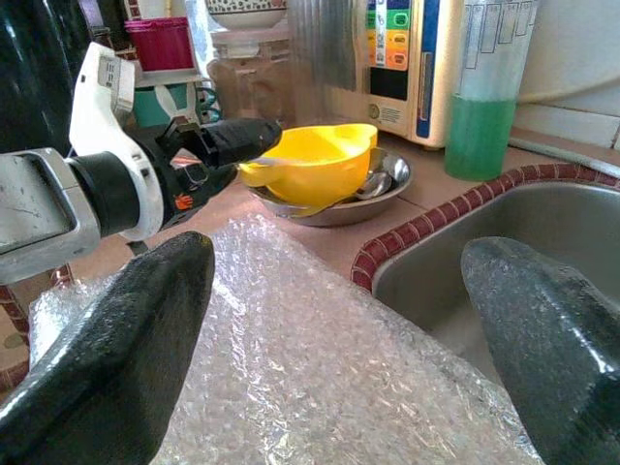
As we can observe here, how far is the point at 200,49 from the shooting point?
568 millimetres

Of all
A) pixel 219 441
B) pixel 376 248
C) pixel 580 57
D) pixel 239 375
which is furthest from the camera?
pixel 580 57

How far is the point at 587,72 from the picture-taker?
437 mm

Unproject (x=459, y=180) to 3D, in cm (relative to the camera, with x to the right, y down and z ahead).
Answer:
(15.9, -4.9, 40.5)

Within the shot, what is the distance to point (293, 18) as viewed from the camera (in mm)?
444

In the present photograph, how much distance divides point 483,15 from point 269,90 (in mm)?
244

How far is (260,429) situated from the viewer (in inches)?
6.51

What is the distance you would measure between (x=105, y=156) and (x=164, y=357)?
0.185 m

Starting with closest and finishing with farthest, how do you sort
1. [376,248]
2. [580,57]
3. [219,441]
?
[219,441]
[376,248]
[580,57]

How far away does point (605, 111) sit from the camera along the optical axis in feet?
1.436

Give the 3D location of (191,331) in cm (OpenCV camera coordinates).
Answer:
(-2.5, 2.2, 8.2)

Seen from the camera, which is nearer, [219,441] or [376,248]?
[219,441]

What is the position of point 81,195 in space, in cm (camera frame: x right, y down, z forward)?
(-11.6, -1.7, 19.9)

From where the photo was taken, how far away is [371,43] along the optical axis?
1.476 feet

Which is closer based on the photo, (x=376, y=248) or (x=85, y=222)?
(x=85, y=222)

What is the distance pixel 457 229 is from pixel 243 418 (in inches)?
10.74

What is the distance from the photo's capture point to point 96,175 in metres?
0.208

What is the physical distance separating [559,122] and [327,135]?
30.2cm

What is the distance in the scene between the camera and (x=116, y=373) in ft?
0.182

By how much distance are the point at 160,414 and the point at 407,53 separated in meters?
0.431

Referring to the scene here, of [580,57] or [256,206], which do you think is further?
[580,57]

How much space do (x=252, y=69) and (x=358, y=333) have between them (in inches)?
14.31

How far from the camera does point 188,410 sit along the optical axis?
0.587 ft
